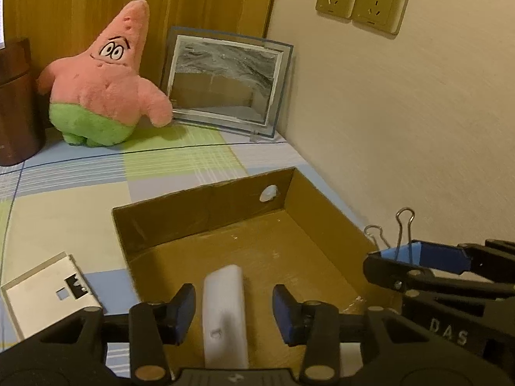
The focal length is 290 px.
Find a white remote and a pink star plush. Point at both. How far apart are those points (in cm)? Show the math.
White remote: pixel (225, 314), depth ≈ 23.0 cm
Pink star plush: pixel (104, 85), depth ≈ 34.2 cm
Difference in the image plane ≈ 31.7 cm
Depth difference = 34.2 − 23.0 = 11.2 cm
Total distance = √(difference in the image plane² + depth difference²) = √(31.7² + 11.2²) = 33.6 cm
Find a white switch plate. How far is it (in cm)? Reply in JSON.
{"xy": [50, 296], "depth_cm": 23.0}
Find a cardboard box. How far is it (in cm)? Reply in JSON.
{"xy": [205, 207], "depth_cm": 29.4}
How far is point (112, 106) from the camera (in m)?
0.36
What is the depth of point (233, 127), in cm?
49.0
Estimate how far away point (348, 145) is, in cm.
38.3
